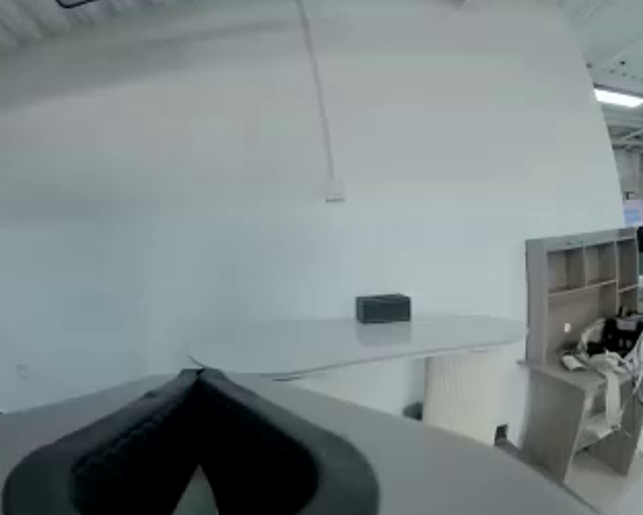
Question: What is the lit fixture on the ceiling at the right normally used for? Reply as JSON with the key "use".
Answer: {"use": "lighting the room"}

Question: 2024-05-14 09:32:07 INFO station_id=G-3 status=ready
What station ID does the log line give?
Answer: G-3

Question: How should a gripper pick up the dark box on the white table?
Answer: Grip it gently by opposite sides.

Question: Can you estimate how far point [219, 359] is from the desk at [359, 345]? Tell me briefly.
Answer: approx 0.47 meters

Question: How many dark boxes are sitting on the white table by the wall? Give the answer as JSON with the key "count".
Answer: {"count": 1}

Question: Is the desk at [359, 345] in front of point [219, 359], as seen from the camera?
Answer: no

